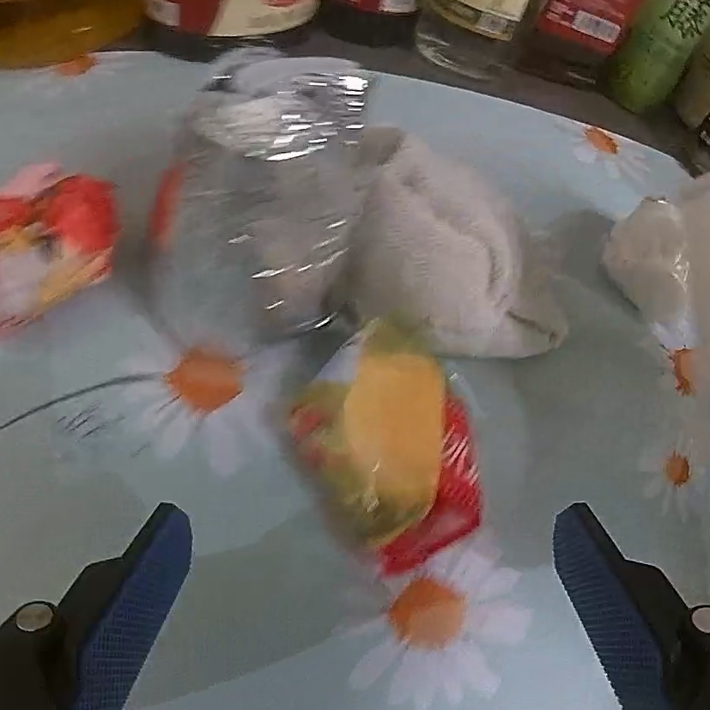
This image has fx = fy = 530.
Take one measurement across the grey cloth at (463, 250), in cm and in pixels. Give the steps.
Actual size: about 6.2 cm
Edges: (451, 357), (473, 170)
Size in the image = sqrt((473 - 451)^2 + (357 - 170)^2) = 188 px
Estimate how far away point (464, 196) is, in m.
0.151
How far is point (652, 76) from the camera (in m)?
0.280
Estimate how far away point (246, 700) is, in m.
0.122
